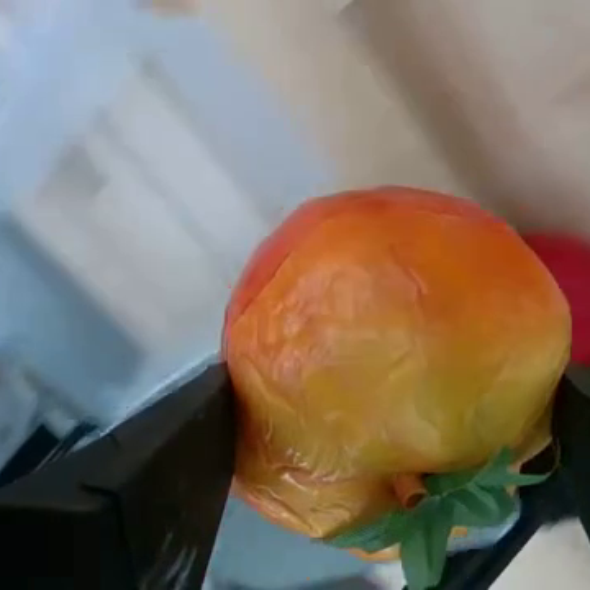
(1) is the orange-red tomato thinner than 12 centimetres across
Return JSON.
Solution: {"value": true}
